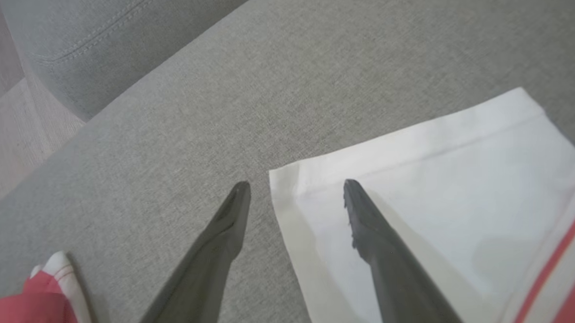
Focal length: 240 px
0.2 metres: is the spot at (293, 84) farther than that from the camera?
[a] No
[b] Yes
[a]
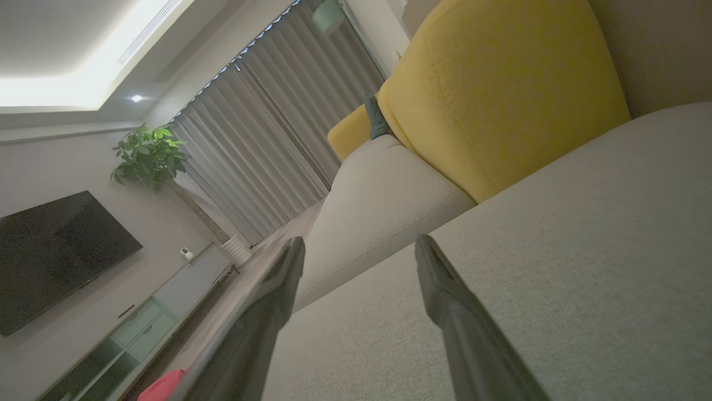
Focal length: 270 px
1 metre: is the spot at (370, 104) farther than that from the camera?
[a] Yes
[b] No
[a]
